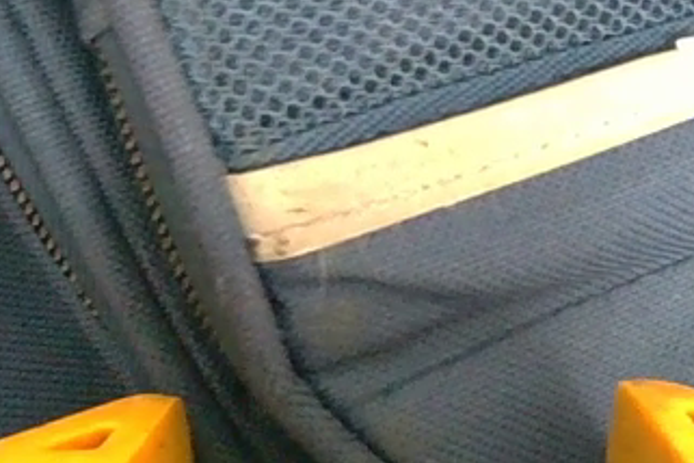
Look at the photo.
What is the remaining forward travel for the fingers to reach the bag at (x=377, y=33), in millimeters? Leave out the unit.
8
